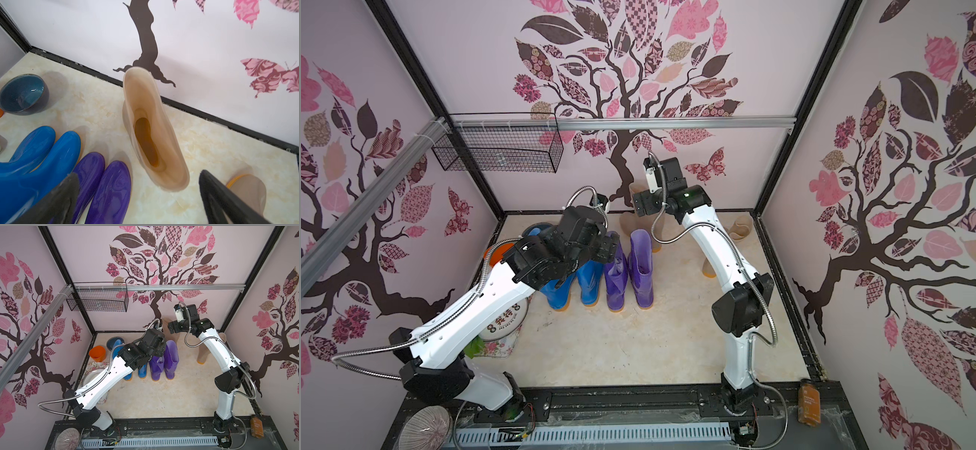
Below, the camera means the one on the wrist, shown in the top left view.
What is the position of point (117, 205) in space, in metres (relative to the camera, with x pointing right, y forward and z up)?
(-0.079, 0.302, -0.208)

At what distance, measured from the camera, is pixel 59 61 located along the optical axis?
52.4 centimetres

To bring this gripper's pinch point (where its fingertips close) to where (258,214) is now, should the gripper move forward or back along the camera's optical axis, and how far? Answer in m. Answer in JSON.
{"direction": "back", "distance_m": 0.032}

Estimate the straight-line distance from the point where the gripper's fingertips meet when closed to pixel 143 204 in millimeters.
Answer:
323

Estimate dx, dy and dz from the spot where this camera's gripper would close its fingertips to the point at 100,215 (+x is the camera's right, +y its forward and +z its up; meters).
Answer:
(-0.100, 0.180, -0.165)

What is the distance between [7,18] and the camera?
0.43 metres

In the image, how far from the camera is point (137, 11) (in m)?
0.30

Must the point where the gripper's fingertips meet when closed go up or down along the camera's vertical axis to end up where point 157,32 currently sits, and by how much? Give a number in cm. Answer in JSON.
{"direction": "up", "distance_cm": 24.6}

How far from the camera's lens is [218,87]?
1.365 feet

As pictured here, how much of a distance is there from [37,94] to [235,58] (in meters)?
0.64

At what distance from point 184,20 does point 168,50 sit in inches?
3.32

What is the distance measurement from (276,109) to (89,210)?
1.894 ft

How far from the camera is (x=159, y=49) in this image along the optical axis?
37.2cm

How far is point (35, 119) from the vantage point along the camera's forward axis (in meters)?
0.41

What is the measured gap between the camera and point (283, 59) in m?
0.30

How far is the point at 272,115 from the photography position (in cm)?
43.6

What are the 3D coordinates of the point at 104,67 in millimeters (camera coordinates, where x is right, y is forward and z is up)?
(-189, 501, 174)

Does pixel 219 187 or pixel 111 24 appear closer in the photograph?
pixel 219 187

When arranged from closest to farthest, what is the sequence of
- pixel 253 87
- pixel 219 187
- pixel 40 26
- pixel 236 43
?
pixel 219 187, pixel 236 43, pixel 253 87, pixel 40 26

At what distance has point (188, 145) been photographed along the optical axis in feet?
1.43

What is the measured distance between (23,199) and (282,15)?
58.7 centimetres

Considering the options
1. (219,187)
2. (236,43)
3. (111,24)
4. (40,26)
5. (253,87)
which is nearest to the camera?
(219,187)

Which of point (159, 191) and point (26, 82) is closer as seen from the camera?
point (159, 191)

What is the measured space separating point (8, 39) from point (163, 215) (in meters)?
0.86

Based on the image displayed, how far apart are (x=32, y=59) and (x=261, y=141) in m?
0.96

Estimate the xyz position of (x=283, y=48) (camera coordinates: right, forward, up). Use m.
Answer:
(0.279, 0.286, 0.125)

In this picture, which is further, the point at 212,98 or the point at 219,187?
the point at 212,98
